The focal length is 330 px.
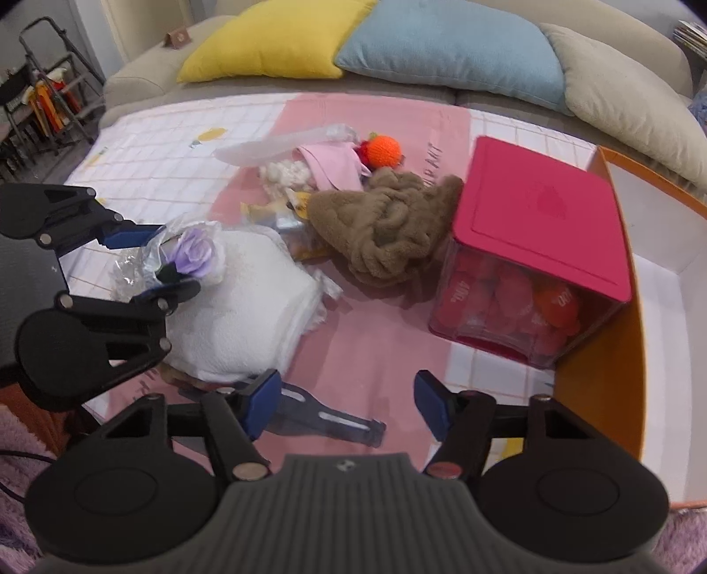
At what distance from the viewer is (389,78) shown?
492 mm

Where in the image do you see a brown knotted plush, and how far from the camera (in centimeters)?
(389,230), 24.0 centimeters

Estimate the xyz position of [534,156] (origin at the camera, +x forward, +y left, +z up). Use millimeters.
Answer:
(199, -136, 104)

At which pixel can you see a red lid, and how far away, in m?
(543, 212), 0.173 m

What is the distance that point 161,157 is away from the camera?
448mm

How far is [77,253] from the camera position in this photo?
1.148 feet

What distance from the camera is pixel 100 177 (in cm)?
45.7

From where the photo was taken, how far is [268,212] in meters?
0.271

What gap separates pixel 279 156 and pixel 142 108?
686 millimetres

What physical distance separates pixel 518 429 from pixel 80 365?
16.3 cm

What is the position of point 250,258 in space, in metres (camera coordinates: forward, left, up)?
(0.236, 0.073, 0.030)

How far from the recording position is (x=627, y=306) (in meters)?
0.146

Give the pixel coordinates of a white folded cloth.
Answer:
[248,309]

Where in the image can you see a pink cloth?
[335,163]

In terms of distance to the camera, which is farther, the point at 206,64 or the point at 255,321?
the point at 206,64

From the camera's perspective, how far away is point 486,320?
0.221 meters

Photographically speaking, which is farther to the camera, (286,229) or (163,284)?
(286,229)

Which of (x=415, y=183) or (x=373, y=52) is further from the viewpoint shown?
(x=373, y=52)

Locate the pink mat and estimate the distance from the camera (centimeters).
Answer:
(376,335), 26.7 centimeters

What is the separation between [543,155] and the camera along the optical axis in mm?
200

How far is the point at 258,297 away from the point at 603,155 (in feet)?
1.030

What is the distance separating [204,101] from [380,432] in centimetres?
66.7

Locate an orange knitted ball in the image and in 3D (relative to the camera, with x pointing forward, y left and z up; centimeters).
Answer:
(384, 149), at (34.1, -3.9, 16.5)
